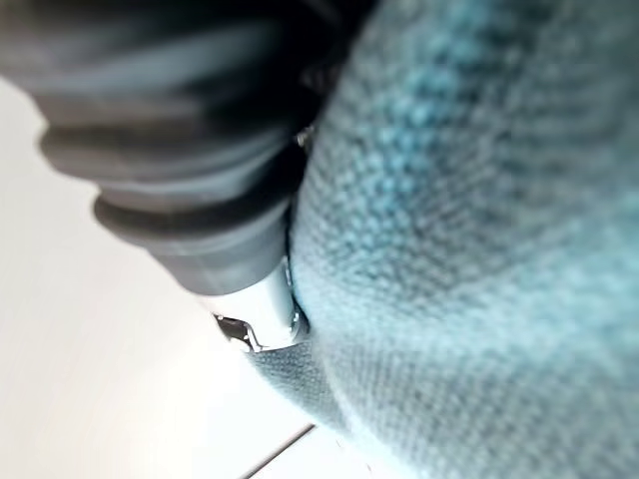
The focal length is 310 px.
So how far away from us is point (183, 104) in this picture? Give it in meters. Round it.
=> 0.06
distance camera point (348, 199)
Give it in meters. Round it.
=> 0.07
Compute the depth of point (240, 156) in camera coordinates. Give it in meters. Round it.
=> 0.07
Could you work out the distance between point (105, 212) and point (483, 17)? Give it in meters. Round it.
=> 0.11
